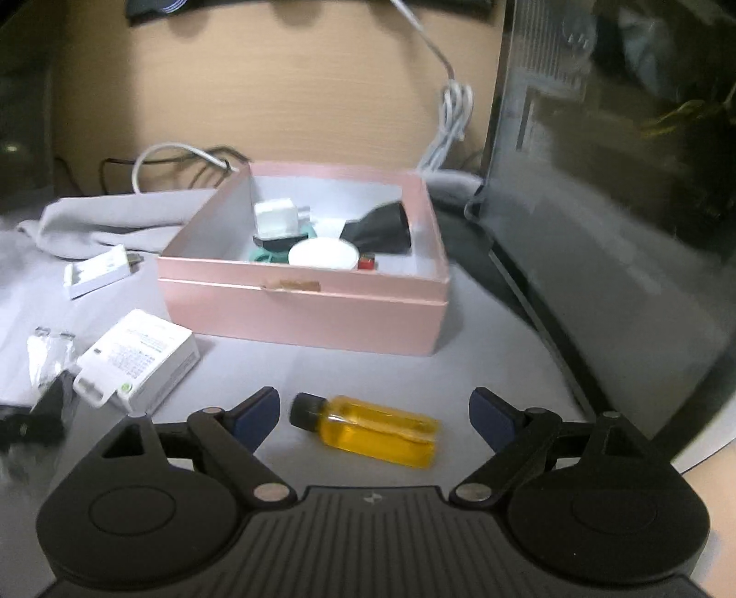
(1) What is the distance between the camera and the open pink box at pixel <299, 313>? Use a full sentence.
Solution: Relative to the camera, the open pink box at pixel <299, 313> sits at a depth of 21.7 centimetres.
(2) I'd like the distance from the camera to the dark computer case at pixel <621, 207>. Use a full sentence.
Solution: Seen from the camera, the dark computer case at pixel <621, 207> lies at a depth of 16.8 centimetres.
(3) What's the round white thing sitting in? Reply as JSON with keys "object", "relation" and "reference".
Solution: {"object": "round white item", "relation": "in", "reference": "open pink box"}
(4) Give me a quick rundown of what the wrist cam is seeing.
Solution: The black gripper is over a grey cloth-like surface, with a small bottle of amber liquid lying on its side between the fingers. Behind it is an open pink box holding a few small items, with white packaging off to the left. There's a dark glossy panel on the right and a wood-look backdrop with cables at the back.
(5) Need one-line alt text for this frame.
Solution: A black robot gripper reaches toward a small amber bottle lying in front of an open pink box on a cluttered grey surface.
(6) the depth at the point at pixel <382, 228>? Use a full sentence.
Solution: The point at pixel <382, 228> has a depth from the camera of 31.5 centimetres.
